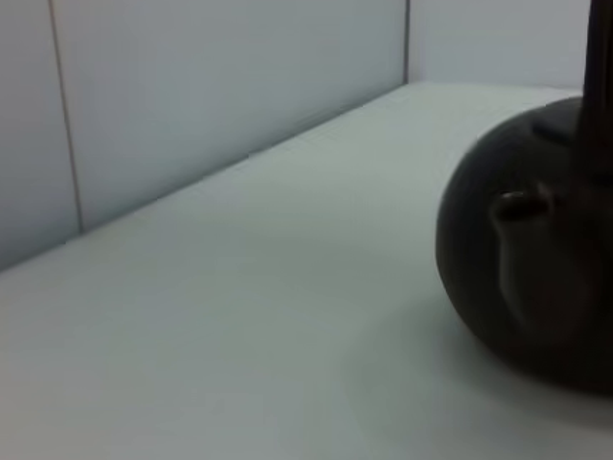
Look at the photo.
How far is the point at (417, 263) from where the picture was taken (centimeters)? It's roughly 43.4 cm from the lens.
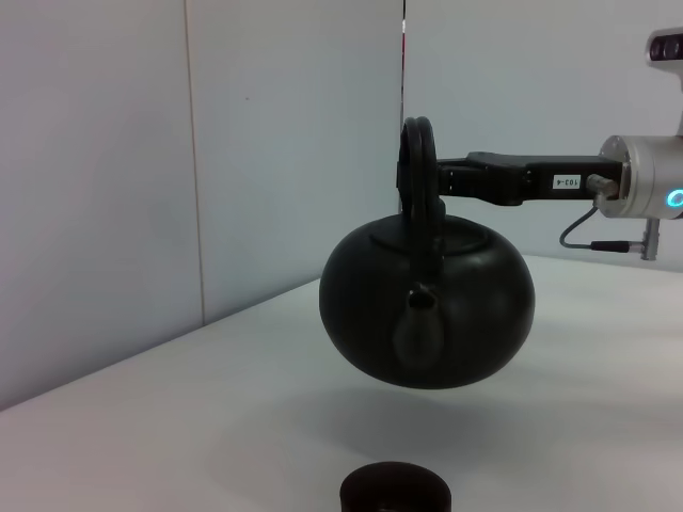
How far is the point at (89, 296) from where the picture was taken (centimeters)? It's roughly 52.6 cm from the lens.
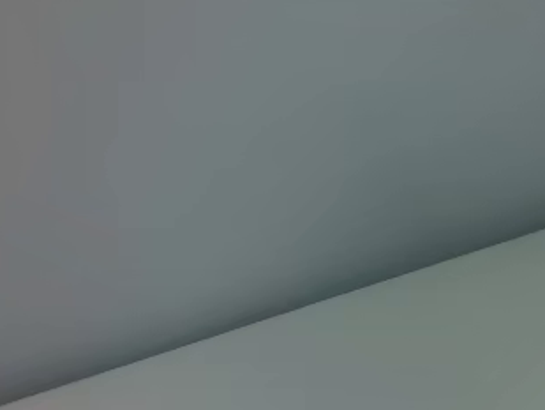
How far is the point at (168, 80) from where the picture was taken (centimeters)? It's roughly 40.9 cm from the lens.
